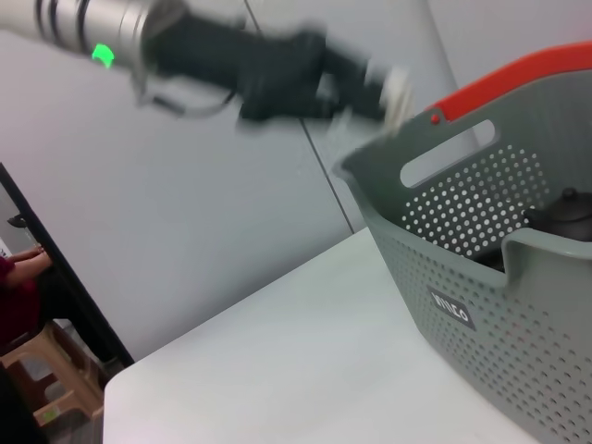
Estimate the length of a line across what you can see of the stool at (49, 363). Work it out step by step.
Physical span ≈ 33.2 cm
Endpoints: (31, 333), (76, 408)
Span in pixels = √((76 - 31)² + (408 - 333)²) = 87 px
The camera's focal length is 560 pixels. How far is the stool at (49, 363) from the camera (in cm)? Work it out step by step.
Distance = focal length × physical span / span in pixels = 560 × 33.2 / 87 = 213.7 cm
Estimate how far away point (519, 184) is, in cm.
58.1
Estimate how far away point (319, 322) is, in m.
0.667
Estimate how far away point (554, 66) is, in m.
0.535
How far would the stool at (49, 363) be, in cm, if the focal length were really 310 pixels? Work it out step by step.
Distance = focal length × physical span / span in pixels = 310 × 33.2 / 87 = 118.3 cm
